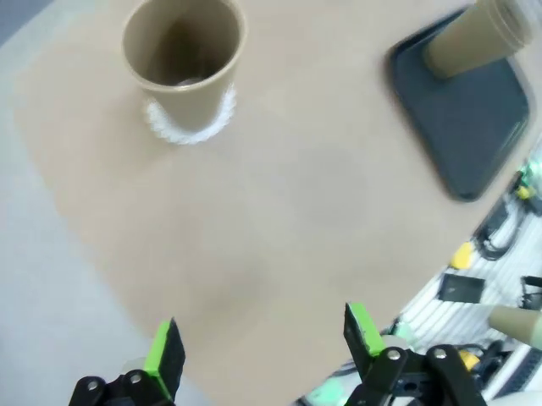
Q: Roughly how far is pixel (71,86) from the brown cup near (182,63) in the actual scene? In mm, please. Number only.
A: 144
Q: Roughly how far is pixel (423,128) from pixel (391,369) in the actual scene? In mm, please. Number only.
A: 375
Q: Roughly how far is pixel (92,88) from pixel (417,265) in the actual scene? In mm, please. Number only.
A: 475
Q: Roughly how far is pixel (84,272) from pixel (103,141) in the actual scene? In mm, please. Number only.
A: 177
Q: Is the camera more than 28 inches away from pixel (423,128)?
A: no
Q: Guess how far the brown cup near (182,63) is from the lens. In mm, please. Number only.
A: 285
